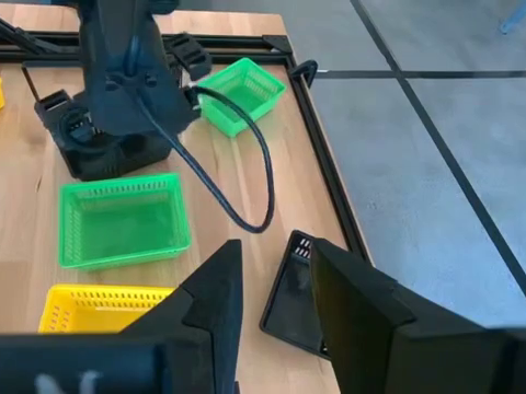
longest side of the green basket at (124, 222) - 16.4 centimetres
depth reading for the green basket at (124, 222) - 52.8 centimetres
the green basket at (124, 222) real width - 11.6 centimetres
